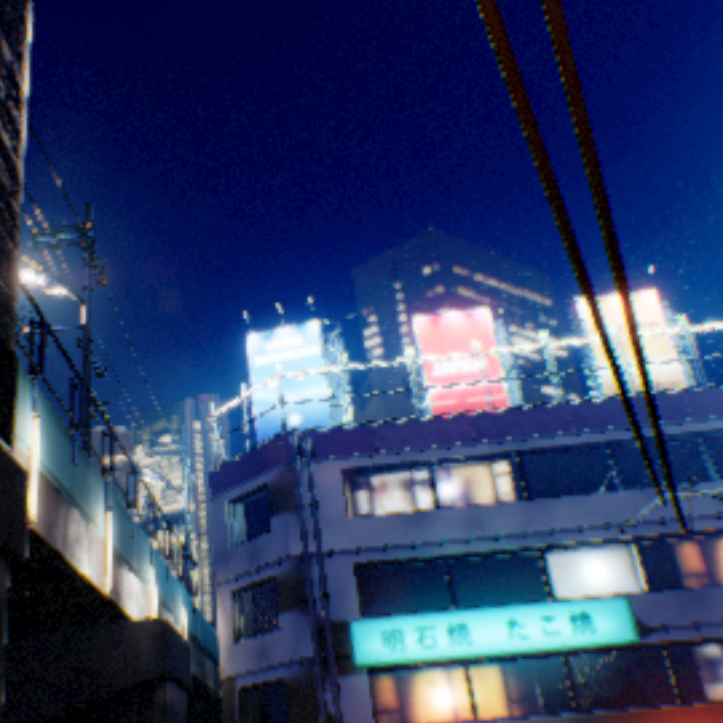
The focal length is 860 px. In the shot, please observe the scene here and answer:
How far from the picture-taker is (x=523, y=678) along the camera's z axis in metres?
24.9

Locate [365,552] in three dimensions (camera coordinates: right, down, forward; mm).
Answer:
(-42, 5766, 25719)

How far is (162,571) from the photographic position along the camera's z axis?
2427 cm

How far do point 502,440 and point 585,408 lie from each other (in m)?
2.83

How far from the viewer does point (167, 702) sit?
1944 centimetres

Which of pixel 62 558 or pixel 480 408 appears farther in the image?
pixel 480 408

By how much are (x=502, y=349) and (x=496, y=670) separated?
10.1m

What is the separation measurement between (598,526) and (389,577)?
6255 mm

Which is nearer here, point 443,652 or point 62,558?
point 62,558

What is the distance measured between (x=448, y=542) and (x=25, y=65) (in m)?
18.0

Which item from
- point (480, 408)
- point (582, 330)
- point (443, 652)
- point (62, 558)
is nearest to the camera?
point (62, 558)

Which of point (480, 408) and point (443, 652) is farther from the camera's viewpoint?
point (480, 408)

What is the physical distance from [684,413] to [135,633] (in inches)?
709

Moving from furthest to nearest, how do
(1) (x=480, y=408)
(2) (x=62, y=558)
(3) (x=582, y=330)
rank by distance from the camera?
(3) (x=582, y=330) → (1) (x=480, y=408) → (2) (x=62, y=558)

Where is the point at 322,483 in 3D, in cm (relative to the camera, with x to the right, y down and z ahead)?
(-137, 384, 2668)

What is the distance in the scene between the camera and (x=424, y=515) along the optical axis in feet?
86.4

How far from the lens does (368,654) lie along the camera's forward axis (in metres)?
24.3

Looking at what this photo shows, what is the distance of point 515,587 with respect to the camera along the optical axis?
26085mm

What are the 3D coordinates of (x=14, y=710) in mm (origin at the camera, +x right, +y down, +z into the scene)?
(-8019, 8083, 18491)

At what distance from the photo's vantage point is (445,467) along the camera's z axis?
91.0 ft

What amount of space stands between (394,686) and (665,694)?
7.33m

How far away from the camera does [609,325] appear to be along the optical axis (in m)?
31.7

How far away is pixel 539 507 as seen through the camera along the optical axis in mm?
26568
